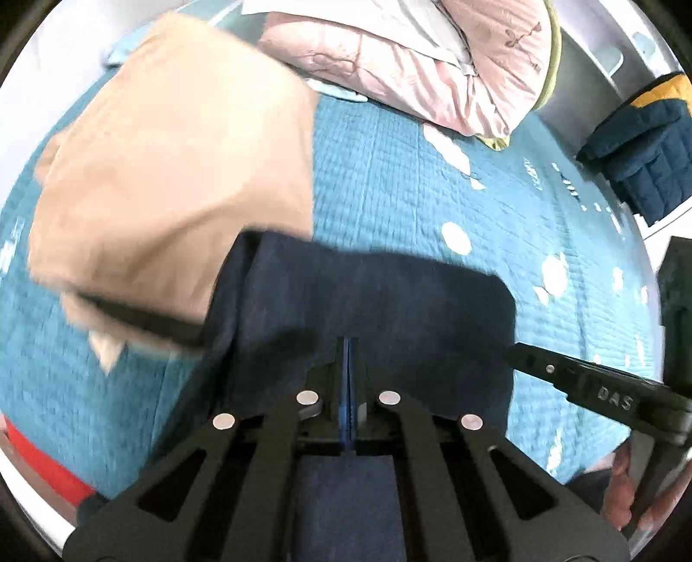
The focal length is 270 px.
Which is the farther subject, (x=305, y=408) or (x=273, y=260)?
(x=273, y=260)

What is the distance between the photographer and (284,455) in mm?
52

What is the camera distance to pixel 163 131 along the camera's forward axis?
11.5 cm

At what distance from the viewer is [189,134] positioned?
125mm

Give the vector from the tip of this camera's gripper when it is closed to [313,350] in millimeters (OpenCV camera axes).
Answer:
(-19, 6, 19)

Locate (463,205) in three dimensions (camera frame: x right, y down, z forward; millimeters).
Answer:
(148, -94, 307)

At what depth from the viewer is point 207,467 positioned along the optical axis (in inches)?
1.78

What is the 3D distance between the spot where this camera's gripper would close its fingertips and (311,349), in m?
0.03

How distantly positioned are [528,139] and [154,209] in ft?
2.62

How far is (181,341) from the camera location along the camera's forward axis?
0.430 ft

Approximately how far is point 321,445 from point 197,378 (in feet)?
0.33

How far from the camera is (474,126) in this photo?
0.32m

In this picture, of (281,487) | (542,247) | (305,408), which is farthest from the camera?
(542,247)

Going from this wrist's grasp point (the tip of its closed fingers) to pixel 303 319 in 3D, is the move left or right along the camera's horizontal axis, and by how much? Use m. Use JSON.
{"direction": "left", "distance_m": 0.025}

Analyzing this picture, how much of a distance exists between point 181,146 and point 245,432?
0.509 feet

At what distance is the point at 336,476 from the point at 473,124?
0.44 metres

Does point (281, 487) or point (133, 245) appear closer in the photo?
point (281, 487)

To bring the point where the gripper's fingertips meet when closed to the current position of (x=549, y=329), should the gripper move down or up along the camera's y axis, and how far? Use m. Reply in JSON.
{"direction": "down", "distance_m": 0.036}

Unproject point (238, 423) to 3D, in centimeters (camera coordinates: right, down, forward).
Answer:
(-3.1, 4.1, 6.3)

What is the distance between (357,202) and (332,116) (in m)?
0.14

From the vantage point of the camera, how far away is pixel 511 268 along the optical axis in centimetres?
30.0

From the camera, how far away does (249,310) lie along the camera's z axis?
0.462ft

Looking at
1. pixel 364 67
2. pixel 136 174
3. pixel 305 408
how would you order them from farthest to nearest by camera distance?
pixel 364 67 → pixel 136 174 → pixel 305 408

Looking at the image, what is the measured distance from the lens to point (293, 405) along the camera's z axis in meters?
0.07

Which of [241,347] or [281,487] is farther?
[241,347]

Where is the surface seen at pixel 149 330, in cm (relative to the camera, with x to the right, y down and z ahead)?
(-11.5, 3.0, 12.1)
